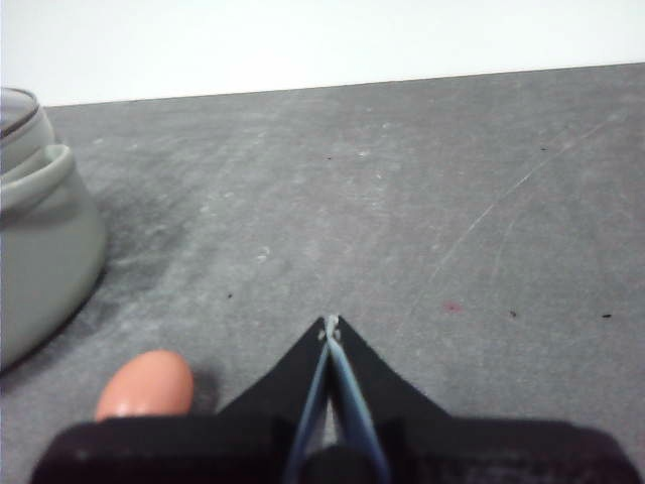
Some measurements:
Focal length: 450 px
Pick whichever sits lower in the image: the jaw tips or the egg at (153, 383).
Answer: The egg at (153, 383).
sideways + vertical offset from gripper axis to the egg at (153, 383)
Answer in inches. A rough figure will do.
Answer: 3 inches to the left, 3 inches down.
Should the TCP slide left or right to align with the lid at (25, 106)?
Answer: Left.
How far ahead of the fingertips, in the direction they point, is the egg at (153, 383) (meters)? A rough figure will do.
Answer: 0.07 meters.
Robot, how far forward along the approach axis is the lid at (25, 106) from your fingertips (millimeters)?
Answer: 228 millimeters.
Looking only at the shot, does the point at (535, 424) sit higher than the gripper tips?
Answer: No.
